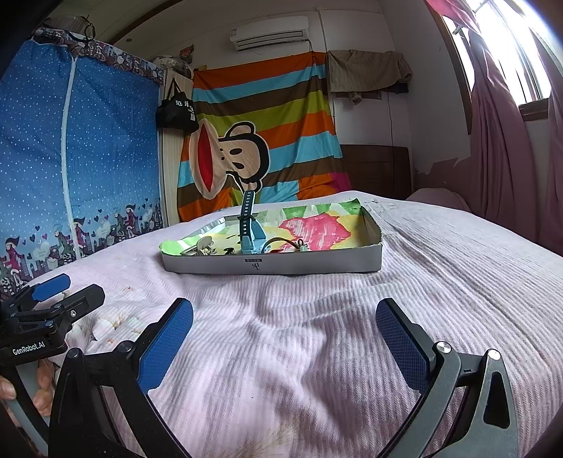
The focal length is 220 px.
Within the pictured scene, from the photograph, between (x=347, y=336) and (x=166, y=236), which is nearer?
(x=347, y=336)

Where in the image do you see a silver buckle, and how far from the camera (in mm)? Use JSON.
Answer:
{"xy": [203, 244], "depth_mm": 327}

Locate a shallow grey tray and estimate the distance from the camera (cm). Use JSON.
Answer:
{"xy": [274, 265], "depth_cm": 27.4}

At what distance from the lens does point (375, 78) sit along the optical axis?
1.433 metres

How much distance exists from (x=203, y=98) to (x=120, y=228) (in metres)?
1.351

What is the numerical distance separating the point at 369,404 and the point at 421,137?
1882mm

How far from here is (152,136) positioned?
116.6 centimetres

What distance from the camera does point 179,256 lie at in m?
0.309

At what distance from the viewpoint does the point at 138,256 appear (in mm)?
336

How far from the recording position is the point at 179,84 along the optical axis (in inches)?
53.60

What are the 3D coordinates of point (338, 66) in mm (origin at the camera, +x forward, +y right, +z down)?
(1480, 500, -1450)

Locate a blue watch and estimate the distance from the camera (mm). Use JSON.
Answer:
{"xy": [249, 229], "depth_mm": 329}

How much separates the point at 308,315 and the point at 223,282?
0.467ft

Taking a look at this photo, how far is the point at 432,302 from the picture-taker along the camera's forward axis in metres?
0.145

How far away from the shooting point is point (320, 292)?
235 mm

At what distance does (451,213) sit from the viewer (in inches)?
14.43

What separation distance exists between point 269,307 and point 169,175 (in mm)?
1544

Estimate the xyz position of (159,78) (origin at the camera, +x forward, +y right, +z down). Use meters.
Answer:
(1.130, -0.895, -1.121)

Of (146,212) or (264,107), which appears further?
(264,107)

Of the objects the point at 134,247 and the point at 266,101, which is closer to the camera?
the point at 134,247
